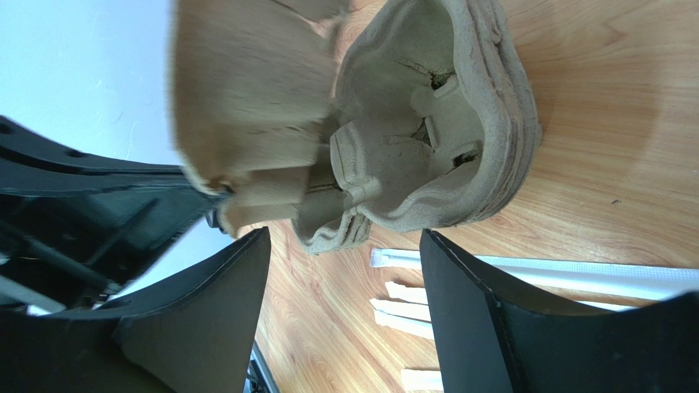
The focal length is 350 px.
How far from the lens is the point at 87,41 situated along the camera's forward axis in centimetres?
61.1

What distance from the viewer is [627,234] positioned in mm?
140

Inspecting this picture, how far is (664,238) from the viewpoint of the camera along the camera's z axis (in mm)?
130

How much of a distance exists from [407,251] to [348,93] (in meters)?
0.124

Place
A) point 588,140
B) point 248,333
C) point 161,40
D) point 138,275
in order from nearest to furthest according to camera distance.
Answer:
point 248,333 → point 588,140 → point 138,275 → point 161,40

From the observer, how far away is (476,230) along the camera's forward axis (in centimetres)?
20.4

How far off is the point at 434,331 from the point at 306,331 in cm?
36.9

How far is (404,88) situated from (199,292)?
0.154 meters

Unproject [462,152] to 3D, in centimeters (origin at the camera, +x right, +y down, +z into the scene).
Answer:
(6.0, -2.2, 18.0)

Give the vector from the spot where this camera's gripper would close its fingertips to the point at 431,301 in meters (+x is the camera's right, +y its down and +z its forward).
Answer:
(0.032, 0.022, -0.021)

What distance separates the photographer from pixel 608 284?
0.478ft

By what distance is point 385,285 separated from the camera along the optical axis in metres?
0.291

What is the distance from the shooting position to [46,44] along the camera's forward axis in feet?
1.940

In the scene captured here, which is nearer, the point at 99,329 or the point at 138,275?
the point at 99,329

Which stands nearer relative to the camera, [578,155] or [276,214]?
[578,155]

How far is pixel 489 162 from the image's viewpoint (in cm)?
12.4

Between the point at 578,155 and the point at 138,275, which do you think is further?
the point at 138,275

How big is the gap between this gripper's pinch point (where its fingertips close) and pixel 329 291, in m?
0.254

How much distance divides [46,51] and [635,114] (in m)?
0.802

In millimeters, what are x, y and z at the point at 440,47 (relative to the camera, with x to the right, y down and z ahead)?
(46, -70, 167)

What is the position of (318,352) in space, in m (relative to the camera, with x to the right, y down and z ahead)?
(-0.032, 0.193, 0.431)

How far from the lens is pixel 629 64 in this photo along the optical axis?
133 mm

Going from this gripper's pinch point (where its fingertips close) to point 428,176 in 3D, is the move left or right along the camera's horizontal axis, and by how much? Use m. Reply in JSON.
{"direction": "right", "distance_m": 0.047}

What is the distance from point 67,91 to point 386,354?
2.291ft

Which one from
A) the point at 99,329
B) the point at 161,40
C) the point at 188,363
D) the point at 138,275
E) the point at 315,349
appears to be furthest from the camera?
the point at 161,40

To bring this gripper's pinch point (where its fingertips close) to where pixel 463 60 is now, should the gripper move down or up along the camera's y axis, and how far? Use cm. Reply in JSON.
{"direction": "up", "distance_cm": 6.6}

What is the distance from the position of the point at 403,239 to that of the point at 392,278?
1.46 inches
